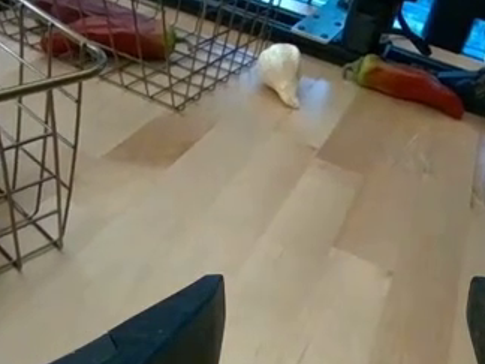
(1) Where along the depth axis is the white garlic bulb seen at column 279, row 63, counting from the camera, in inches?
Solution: About 19.4 inches
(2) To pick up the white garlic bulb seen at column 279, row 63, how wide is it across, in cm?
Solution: About 4.0 centimeters
